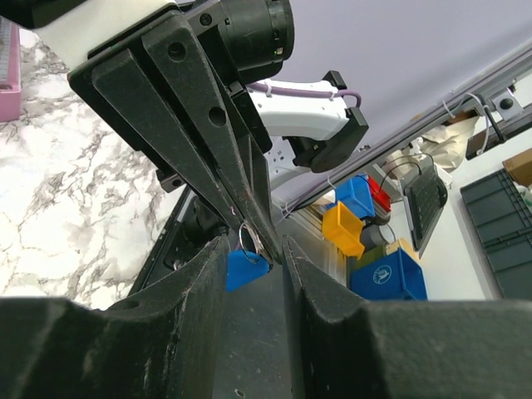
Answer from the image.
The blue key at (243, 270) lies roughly 1.7 centimeters from the fingertips.
